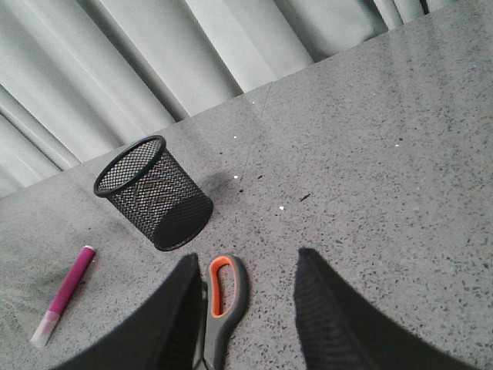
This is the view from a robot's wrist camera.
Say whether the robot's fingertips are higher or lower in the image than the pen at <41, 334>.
In the image, the robot's fingertips appear higher than the pen at <41, 334>.
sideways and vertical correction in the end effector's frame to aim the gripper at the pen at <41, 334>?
Move the gripper 222 mm left and 233 mm down.
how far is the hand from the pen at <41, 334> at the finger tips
It measures 395 mm.
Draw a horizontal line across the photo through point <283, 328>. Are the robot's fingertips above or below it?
In the photo, the robot's fingertips are above point <283, 328>.
